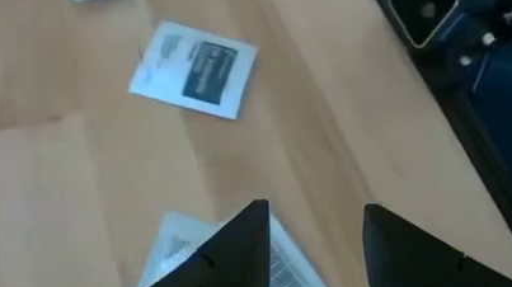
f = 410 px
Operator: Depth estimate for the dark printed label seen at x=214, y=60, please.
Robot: 22.4 cm
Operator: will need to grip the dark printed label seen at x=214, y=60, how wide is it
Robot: 2.0 cm
